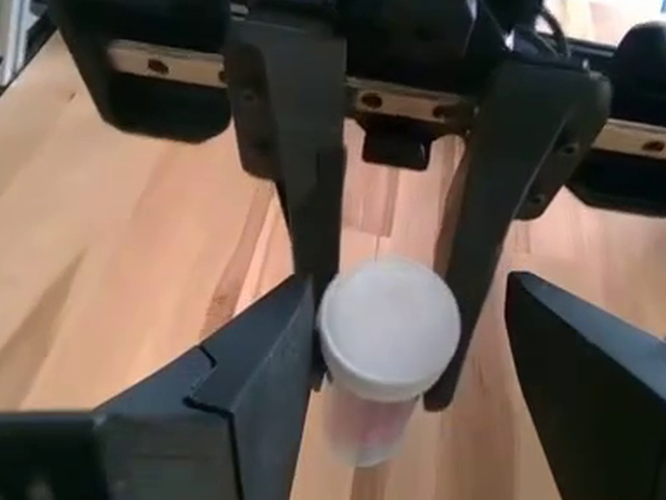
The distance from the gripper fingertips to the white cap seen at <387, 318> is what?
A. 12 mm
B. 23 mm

A

